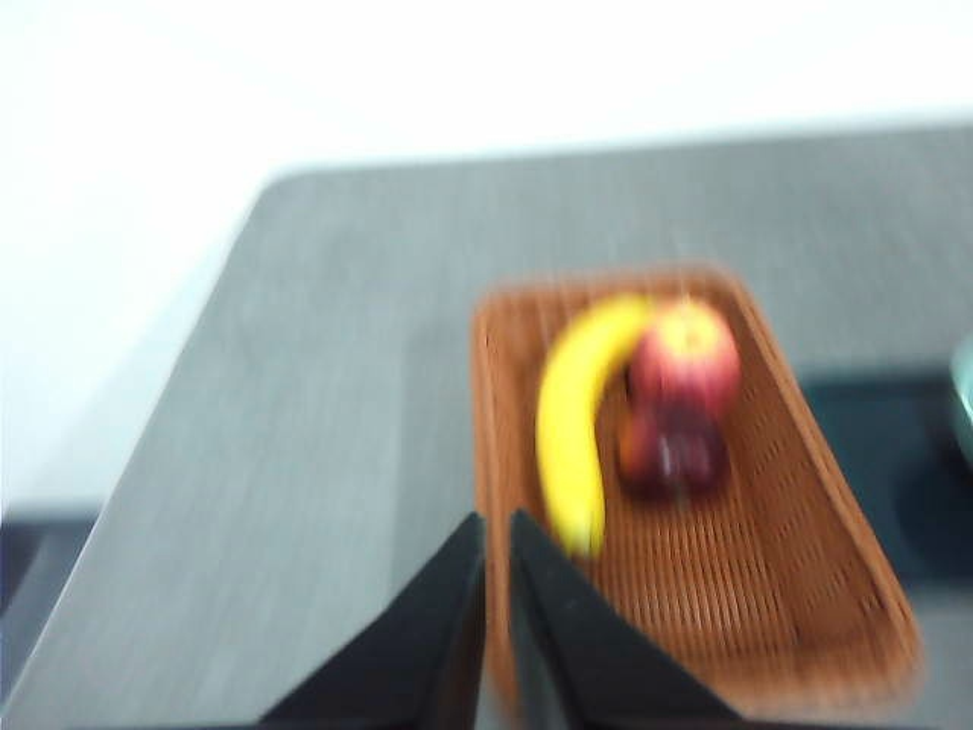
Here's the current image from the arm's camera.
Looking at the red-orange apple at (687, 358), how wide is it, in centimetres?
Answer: 6.2 centimetres
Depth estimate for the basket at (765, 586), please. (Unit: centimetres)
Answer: 37.9 centimetres
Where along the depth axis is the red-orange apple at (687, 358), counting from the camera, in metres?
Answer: 0.418 metres
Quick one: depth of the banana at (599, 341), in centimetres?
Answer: 46.3 centimetres
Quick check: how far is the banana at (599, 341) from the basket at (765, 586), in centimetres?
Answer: 17.8 centimetres
